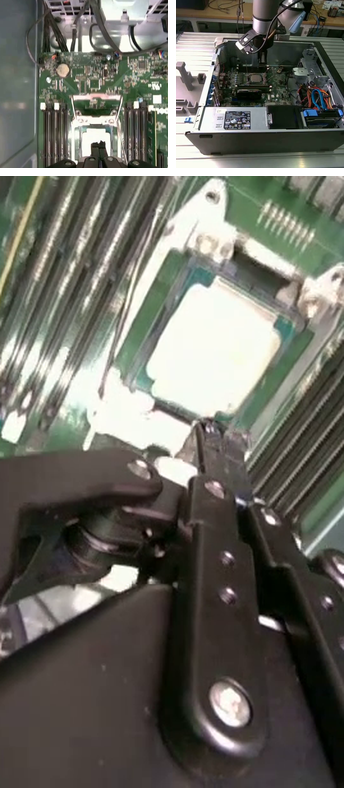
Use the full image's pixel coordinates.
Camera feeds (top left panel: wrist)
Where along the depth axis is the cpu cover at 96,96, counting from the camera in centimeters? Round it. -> 22 cm.
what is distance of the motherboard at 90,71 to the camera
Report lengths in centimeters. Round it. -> 23 cm.
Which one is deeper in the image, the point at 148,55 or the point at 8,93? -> The point at 148,55.
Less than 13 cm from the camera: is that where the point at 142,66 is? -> Nope.
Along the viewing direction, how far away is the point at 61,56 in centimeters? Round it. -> 23 cm.
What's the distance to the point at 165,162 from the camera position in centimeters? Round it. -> 21 cm.
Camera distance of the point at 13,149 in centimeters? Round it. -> 16 cm.
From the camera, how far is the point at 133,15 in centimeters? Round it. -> 15 cm.
